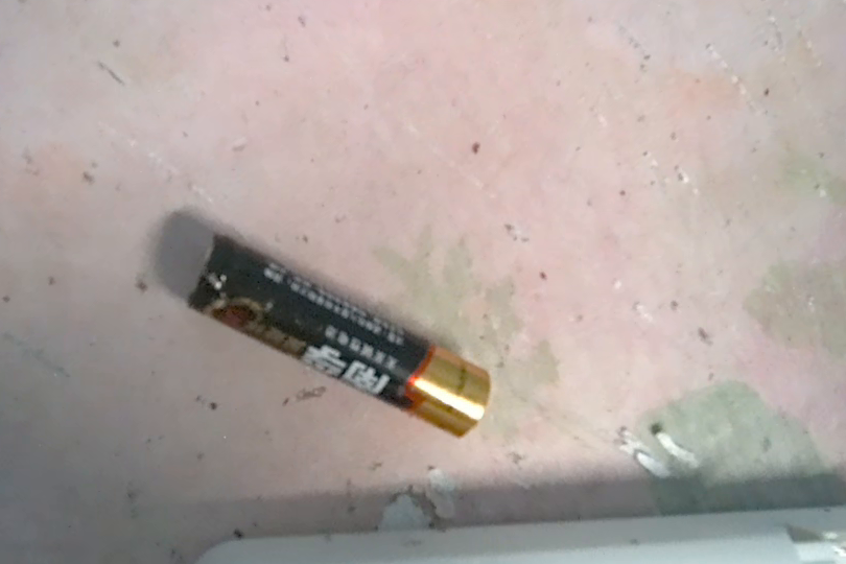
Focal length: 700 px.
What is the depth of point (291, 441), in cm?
10.3
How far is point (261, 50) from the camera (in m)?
0.099
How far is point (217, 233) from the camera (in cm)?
9.8
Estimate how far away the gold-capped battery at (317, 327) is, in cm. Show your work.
Real size ≈ 4.3 cm
Opposite edges: (203, 268), (483, 412)
Size in the image = √((483 − 203)² + (412 − 268)²) = 315 px
Depth = focal length × real size ÷ size in the image = 700 × 4.3 ÷ 315 = 9.6 cm
